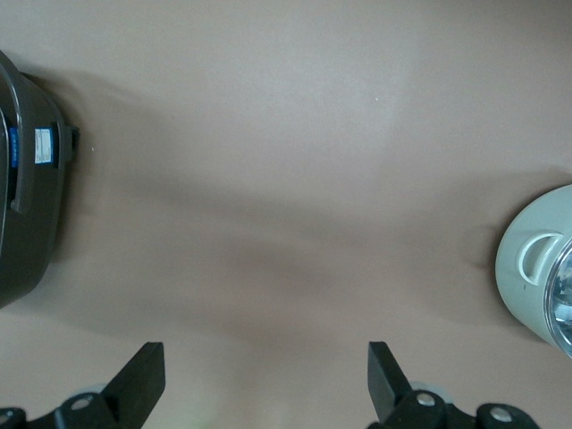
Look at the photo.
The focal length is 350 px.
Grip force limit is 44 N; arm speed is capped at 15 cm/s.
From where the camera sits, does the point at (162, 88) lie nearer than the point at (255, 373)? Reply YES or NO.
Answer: YES
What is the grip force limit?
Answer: 44 N
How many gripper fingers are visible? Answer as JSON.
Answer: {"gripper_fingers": 2}
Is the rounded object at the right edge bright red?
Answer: No, it's pale mint green.
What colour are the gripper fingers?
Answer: The gripper fingers are black.
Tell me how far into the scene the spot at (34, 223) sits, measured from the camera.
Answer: 46 centimeters
